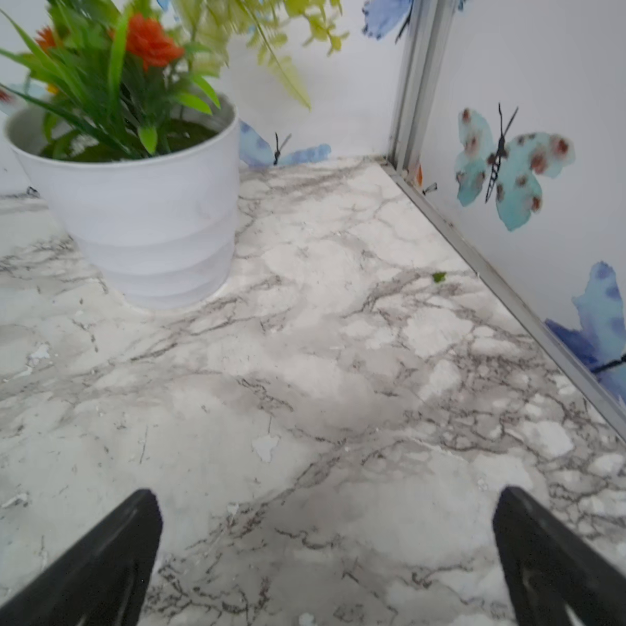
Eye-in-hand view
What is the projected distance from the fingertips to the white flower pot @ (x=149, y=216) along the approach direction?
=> about 133 millimeters
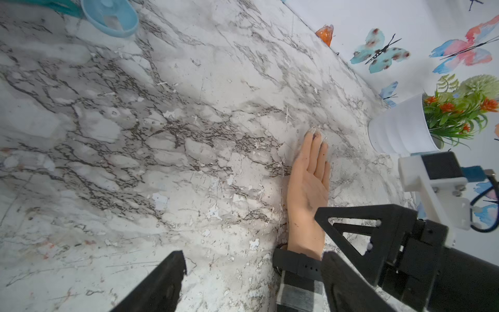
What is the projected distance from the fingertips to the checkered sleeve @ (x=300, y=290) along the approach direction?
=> about 57 millimeters
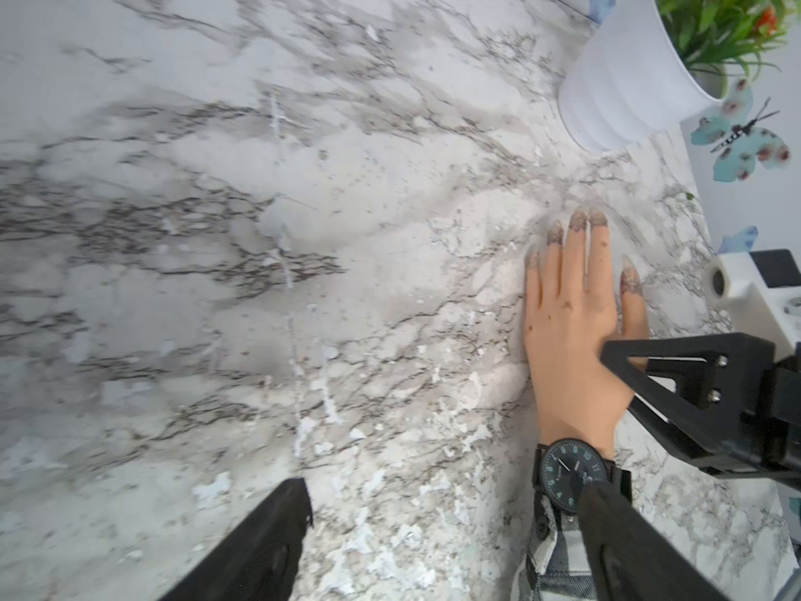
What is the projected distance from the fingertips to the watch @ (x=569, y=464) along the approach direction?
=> about 88 millimeters
